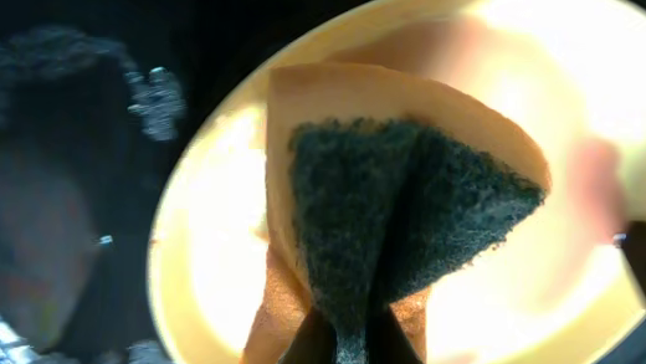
is the spot at pixel (534, 76) further away than 5cm from cam
=> Yes.
Report the depth value at the spot at pixel (627, 322). Give it in cm. Digits only.
=> 16.5
I'm trying to figure out if the spot at pixel (169, 13) or the spot at pixel (39, 273) is closer to the camera. Which?
=> spot at pixel (169, 13)
Could you estimate how far the spot at pixel (532, 85) is from the camera, in cm? Digits only.
=> 11.9
Let me know the depth of the spot at pixel (134, 124). Give it in cm. Digits only.
=> 11.1
